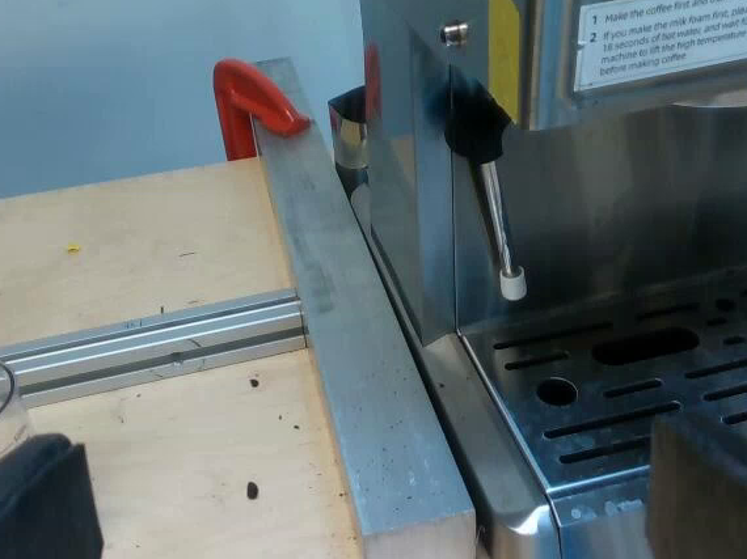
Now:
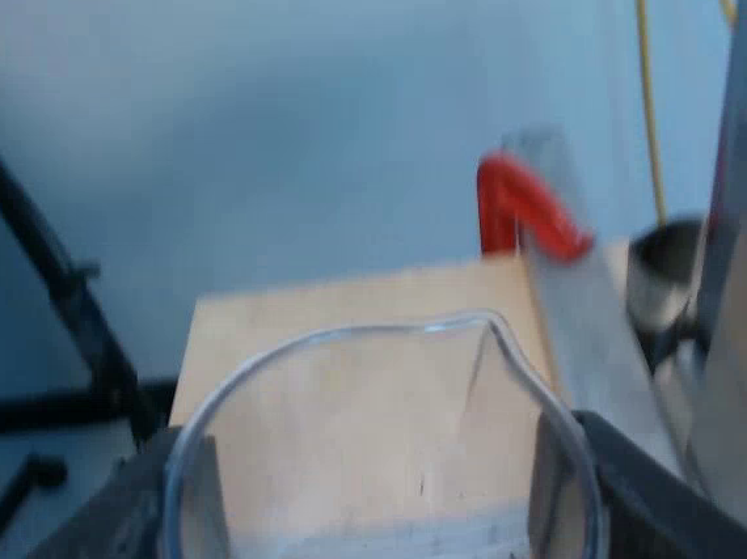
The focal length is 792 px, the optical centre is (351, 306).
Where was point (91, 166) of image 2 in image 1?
out of view
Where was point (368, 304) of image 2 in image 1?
[119, 199]
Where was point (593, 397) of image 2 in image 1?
[302, 218]
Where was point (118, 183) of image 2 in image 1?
out of view
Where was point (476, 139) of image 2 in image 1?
hidden
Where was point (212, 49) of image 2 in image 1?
out of view
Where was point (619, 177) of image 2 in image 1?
hidden
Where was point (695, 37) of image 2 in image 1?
hidden
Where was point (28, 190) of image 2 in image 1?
out of view
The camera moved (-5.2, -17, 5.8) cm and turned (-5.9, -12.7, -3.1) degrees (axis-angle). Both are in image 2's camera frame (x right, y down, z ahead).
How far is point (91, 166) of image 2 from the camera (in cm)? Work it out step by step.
Match in image 1: out of view, so can't triangulate
Depth ≈ 120.4 cm
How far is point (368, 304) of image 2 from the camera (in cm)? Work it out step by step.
Match in image 1: (119, 199)
Lens distortion: small
Corrected for the turn = (119, 199) rotated by (5.9, 12.7, 3.1) degrees = (306, 112)
Shift in y = 112 - 304 = -192 px
Pixels from centre = 112 - 306 = -194 px
Depth = (focal length * move down - pixels from centre * move ahead) / shift = (792 * (-17) - (-194) * 5.8) / (-192) = (-13464 - (-1125.2)) / (-192) = -12338.8 / (-192) = 64.3 cm
